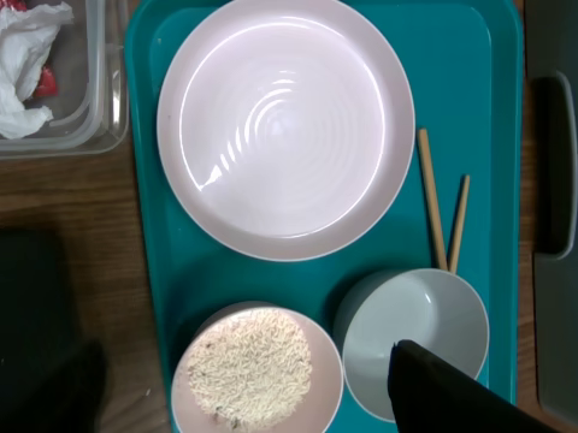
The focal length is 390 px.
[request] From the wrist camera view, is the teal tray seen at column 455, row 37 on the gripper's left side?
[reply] No
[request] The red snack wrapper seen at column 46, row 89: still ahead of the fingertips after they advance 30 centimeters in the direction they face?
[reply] No
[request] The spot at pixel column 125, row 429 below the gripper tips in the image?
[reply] Yes
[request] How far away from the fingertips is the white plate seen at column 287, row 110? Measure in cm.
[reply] 22.3 centimeters
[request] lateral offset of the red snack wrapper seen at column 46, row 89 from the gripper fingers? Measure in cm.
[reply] Left by 12.9 centimeters
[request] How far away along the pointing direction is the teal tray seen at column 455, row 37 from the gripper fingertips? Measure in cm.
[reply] 27.3 centimeters
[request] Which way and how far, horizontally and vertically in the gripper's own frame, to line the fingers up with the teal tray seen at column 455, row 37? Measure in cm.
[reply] Right by 16.5 centimeters, up by 6.5 centimeters
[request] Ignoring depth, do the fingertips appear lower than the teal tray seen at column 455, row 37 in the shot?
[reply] Yes
